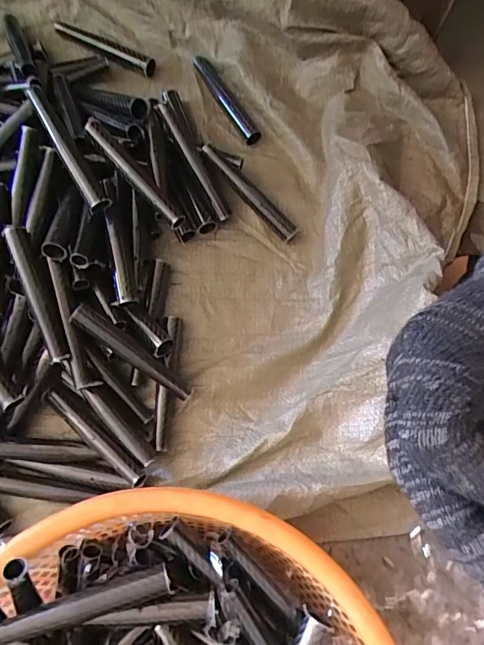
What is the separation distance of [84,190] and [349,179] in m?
0.291

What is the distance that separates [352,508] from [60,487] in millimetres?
312

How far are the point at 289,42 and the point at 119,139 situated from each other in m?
0.250

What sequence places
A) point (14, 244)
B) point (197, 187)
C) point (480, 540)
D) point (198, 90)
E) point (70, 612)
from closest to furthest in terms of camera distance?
point (480, 540)
point (70, 612)
point (14, 244)
point (197, 187)
point (198, 90)

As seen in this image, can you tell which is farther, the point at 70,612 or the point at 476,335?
the point at 70,612

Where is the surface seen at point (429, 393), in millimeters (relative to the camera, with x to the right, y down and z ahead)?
(68, 26, 165)

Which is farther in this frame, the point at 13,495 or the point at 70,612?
the point at 13,495

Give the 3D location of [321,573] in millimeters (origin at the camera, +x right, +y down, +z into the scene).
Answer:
(64, 203, 368)

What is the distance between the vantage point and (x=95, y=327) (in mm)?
464

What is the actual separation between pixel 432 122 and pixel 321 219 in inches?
7.01

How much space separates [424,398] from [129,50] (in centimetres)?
61.1

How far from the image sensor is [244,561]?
0.384 meters

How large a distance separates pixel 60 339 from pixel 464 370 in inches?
15.81

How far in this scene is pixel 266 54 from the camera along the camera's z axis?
587mm

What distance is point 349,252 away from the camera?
0.519 meters

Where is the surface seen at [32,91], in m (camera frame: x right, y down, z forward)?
(-0.222, -0.245, 0.481)

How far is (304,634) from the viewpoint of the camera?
367mm

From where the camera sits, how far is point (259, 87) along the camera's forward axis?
0.584 metres

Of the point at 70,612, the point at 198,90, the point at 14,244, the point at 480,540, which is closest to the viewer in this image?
the point at 480,540

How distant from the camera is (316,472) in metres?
0.459

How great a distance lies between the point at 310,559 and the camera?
0.371 meters

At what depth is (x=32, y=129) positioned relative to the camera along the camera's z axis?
0.482m

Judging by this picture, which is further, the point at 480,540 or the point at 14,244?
the point at 14,244
